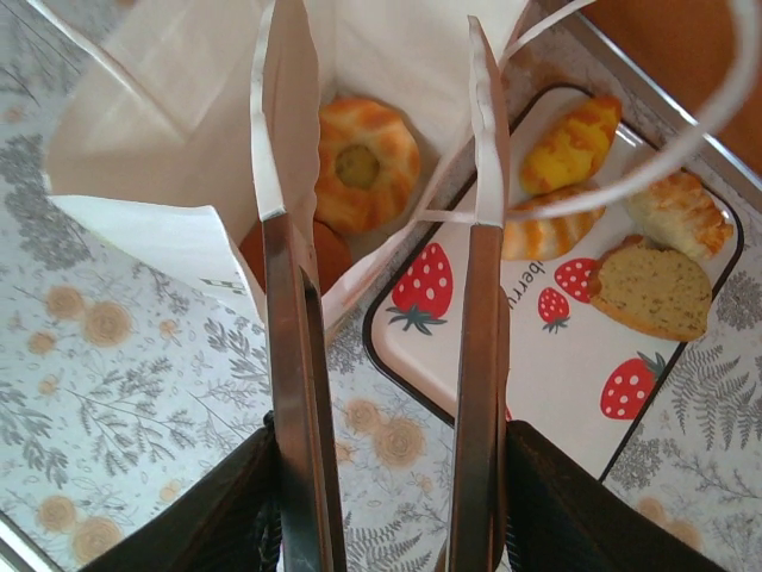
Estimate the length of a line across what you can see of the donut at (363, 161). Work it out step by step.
Actual span ≈ 10.3 cm
Opposite edges: (365, 231), (370, 100)
Span in the image = sqrt((370 - 365)^2 + (231 - 100)^2) = 131 px
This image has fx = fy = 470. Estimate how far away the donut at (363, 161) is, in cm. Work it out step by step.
Depth = focal length * actual span / span in the image = 470 * 10.3 / 131 = 37.0 cm
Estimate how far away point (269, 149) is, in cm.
10.4
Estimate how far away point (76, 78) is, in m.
0.429
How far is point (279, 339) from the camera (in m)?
0.090
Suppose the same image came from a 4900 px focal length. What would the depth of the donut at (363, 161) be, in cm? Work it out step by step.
Depth = focal length * actual span / span in the image = 4900 * 10.3 / 131 = 385.3 cm
